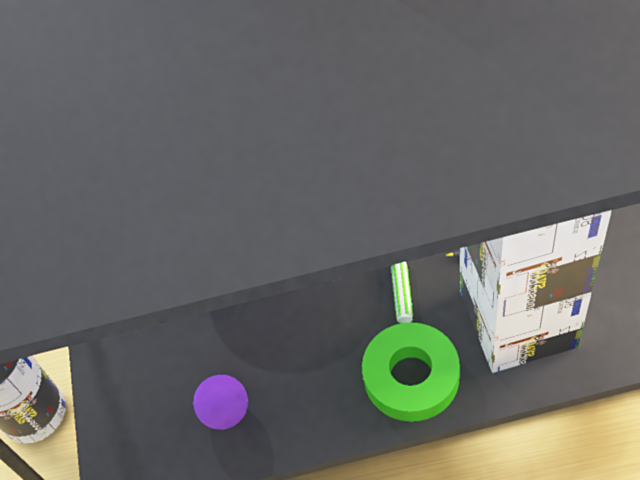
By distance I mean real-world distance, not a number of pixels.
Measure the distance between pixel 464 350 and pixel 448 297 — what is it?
0.047m

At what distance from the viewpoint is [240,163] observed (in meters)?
0.532

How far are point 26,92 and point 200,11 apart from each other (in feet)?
0.377

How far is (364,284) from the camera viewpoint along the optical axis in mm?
785

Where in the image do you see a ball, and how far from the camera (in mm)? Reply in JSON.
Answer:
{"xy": [220, 402], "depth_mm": 703}

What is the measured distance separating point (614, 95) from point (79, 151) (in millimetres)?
296

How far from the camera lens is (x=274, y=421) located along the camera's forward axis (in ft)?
2.397

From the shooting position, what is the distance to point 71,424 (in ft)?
2.500

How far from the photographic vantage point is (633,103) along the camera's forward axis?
0.523 metres

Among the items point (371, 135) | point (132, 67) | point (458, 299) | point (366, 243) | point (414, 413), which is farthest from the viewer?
point (458, 299)

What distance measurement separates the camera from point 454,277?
0.779m

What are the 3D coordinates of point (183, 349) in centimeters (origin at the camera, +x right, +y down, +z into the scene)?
(-10.8, 8.6, 77.2)

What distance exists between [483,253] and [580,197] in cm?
15.1

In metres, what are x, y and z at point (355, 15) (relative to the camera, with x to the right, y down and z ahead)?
(0.021, -0.133, 0.581)

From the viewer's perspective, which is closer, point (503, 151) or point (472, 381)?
point (503, 151)

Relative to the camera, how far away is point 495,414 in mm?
714

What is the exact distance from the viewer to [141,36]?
1.943ft

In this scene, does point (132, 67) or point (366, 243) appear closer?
point (366, 243)
